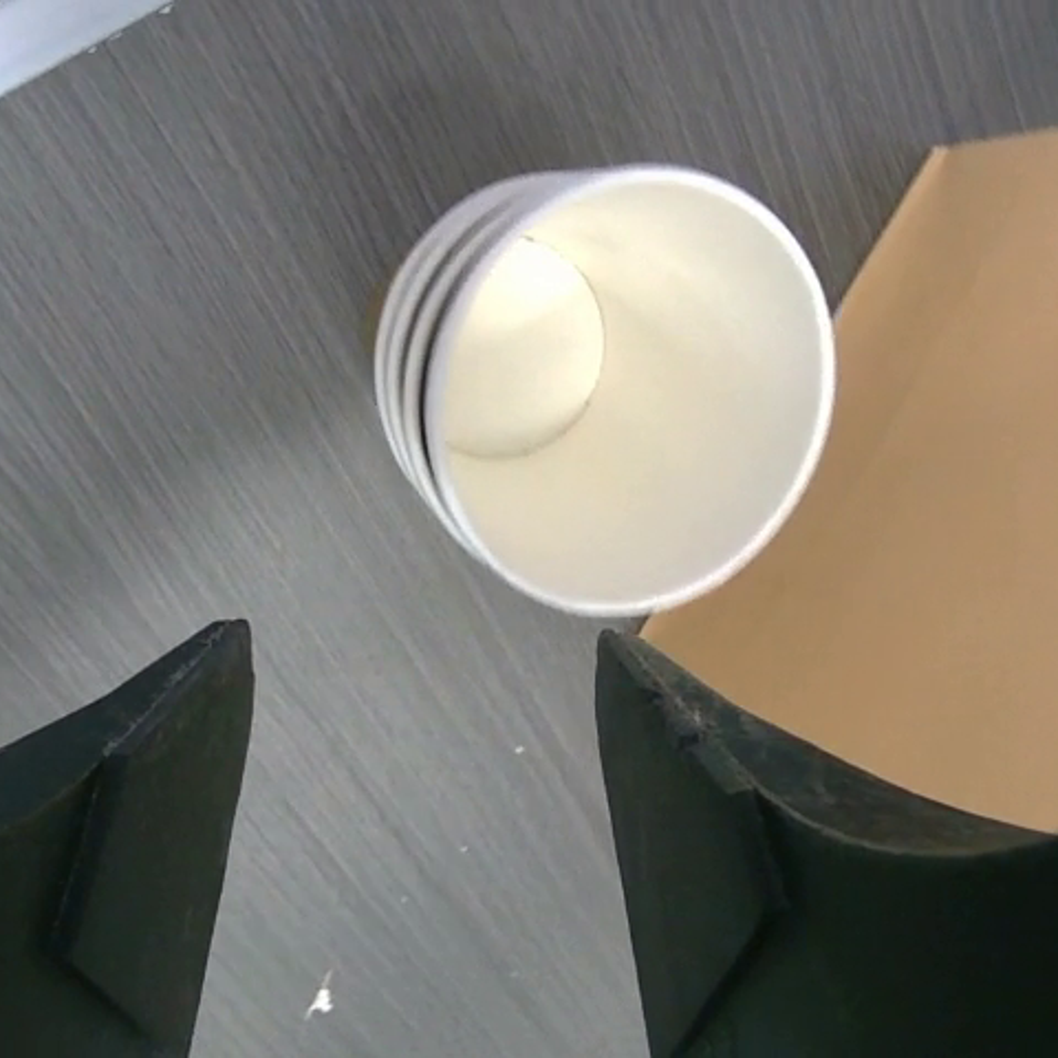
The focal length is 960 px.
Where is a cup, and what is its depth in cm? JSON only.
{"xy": [602, 342], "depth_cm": 27.3}
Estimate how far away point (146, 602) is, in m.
0.311
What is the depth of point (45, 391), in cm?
28.6
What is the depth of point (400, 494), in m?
0.322
